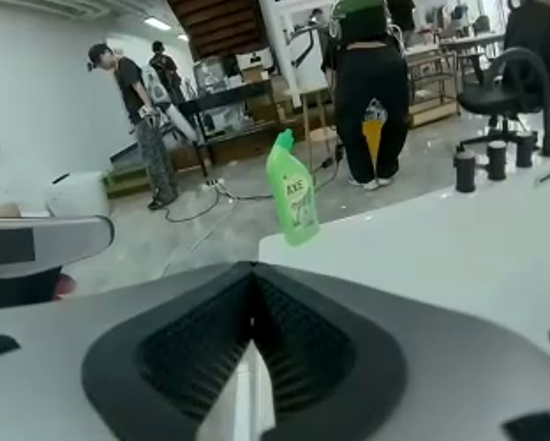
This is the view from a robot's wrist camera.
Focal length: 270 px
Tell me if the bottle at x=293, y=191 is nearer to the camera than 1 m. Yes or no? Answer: yes
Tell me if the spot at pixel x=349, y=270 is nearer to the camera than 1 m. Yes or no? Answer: yes
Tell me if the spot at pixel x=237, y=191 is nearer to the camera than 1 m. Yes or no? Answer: no
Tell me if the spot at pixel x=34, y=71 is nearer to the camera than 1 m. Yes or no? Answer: no
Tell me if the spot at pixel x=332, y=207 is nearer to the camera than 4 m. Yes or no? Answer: yes
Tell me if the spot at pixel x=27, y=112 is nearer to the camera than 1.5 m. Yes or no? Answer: no
